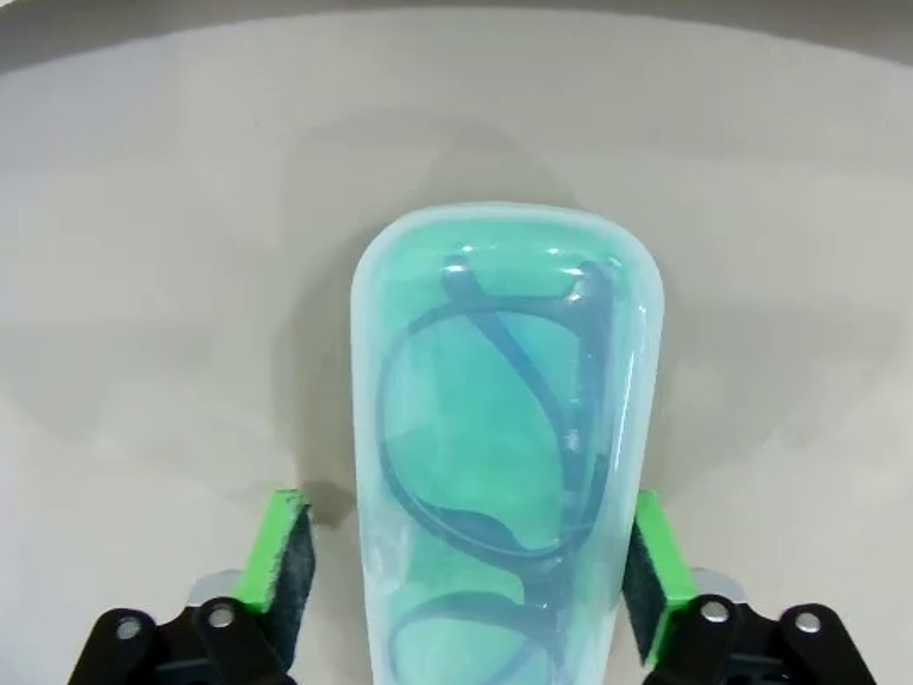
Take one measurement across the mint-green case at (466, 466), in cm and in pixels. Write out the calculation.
Real size ≈ 5.9 cm
Edge pixels: (358, 466), (639, 466)
Size in pixels = 639 - 358 = 281 px
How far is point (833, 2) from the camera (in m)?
0.122
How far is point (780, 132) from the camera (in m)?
0.132
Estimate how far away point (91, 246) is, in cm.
12.8
